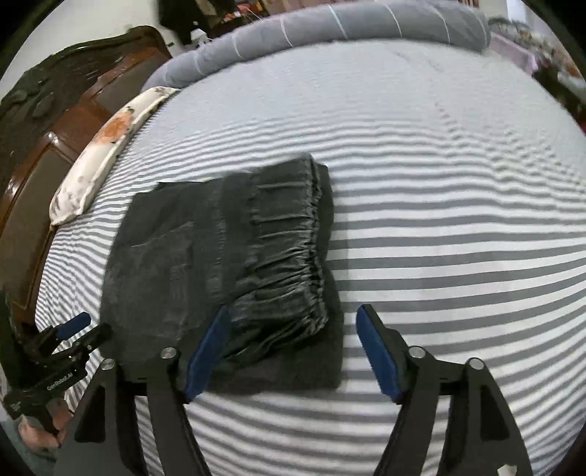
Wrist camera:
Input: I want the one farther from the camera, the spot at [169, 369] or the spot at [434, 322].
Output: the spot at [434, 322]
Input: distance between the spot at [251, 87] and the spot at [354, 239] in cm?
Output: approximately 45.2 centimeters
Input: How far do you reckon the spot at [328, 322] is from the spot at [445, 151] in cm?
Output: approximately 22.2 centimeters
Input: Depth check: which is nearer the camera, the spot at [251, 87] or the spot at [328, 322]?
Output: the spot at [328, 322]
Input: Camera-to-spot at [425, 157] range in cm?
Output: approximately 19.7 centimeters
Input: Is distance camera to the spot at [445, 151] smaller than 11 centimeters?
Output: no
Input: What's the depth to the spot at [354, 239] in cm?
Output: approximately 18.1 centimeters
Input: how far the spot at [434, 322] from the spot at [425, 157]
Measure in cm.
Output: approximately 16.8 centimeters
